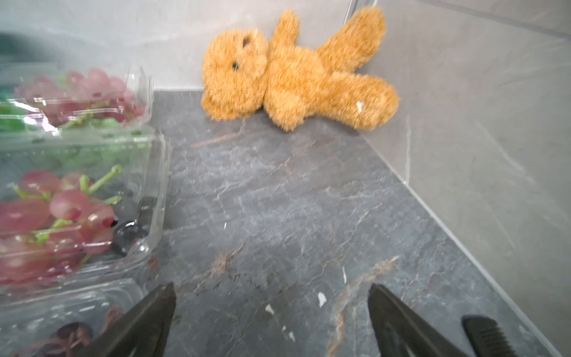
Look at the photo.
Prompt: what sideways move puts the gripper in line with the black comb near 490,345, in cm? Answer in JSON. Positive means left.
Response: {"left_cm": -19}

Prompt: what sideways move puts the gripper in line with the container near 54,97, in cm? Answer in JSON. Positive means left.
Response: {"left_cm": 22}

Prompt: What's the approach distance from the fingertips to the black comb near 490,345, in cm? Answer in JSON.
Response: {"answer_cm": 4}

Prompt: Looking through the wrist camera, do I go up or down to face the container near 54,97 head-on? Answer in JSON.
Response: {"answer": "up"}

